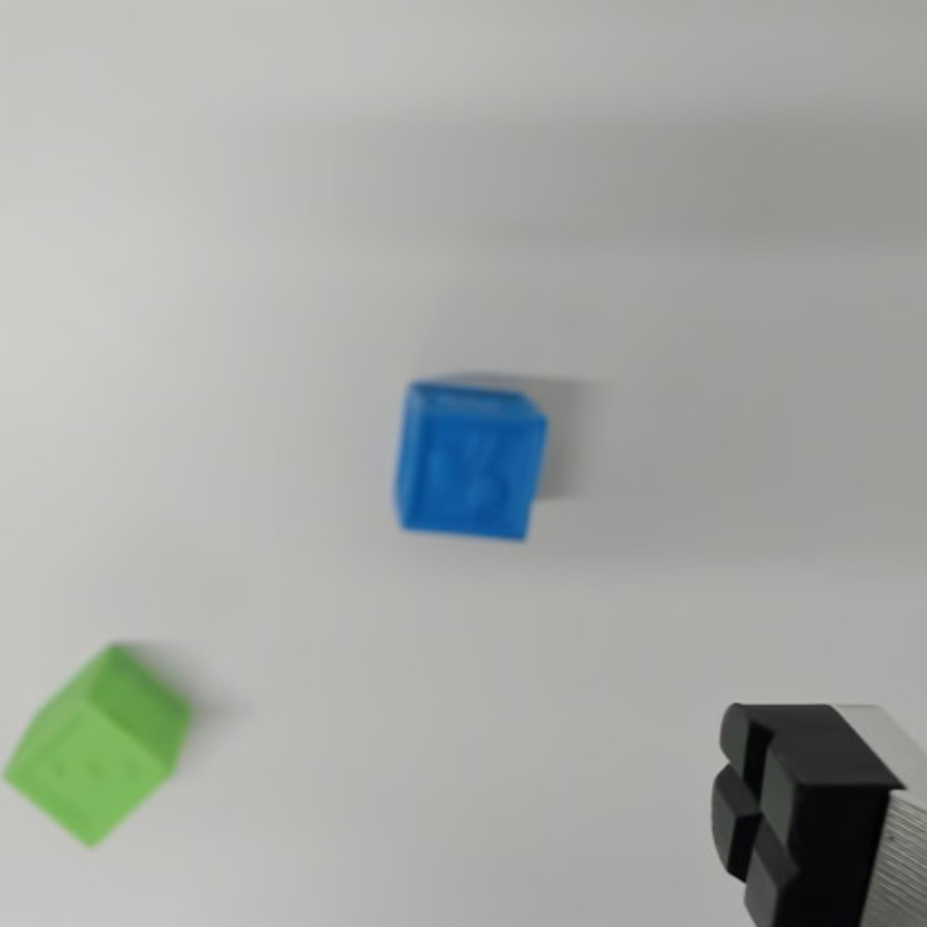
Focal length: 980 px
Operator: Can you tell how far the green plastic cube at (99, 746) is from the camera?
Robot: From where the picture was taken, the green plastic cube at (99, 746) is about 43.2 cm away.
Operator: Is the blue plastic cube at (470, 460)'s width under 4 cm? True or false?
Robot: False.
Operator: Range to the white counter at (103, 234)?
Robot: The camera is separated from the white counter by 42.6 cm.
Operator: distance camera the blue plastic cube at (470, 460)
Robot: The blue plastic cube at (470, 460) has a depth from the camera of 40.4 cm.
